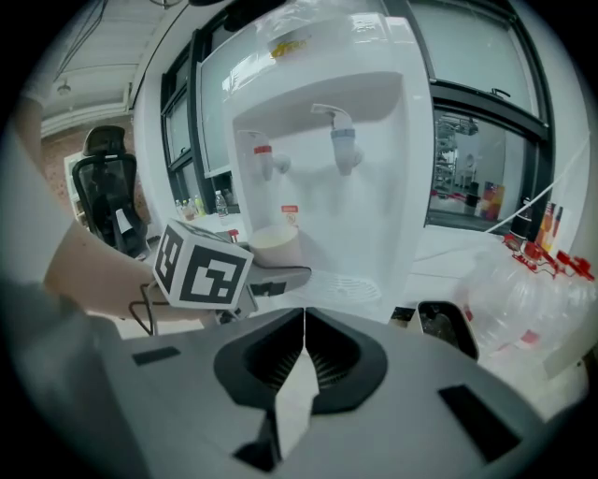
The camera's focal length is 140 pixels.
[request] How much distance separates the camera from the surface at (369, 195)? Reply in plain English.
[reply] It's roughly 17.2 cm from the lens.
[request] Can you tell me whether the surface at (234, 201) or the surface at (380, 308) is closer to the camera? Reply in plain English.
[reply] The nearer one is the surface at (380, 308).
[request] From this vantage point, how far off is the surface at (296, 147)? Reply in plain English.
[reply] Around 18.2 cm.
